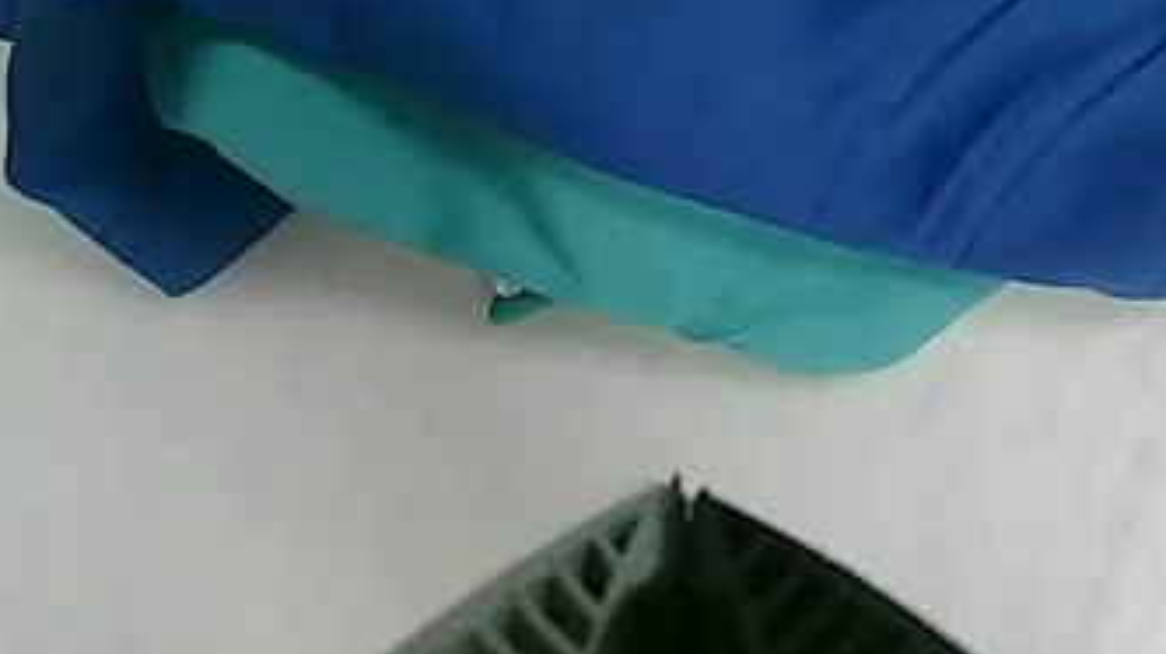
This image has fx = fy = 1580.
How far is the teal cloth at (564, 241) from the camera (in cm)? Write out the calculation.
True size ≈ 13.6 cm
Edges: (157, 108), (909, 354)
Size in pixels = √((909 - 157)² + (354 - 108)²) = 791 px
Distance from the camera = focal length · true size / size in pixels = 1580 · 13.6 / 791 = 27.2 cm
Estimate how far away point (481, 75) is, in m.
0.252
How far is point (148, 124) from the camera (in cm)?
29.2
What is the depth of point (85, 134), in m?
0.293
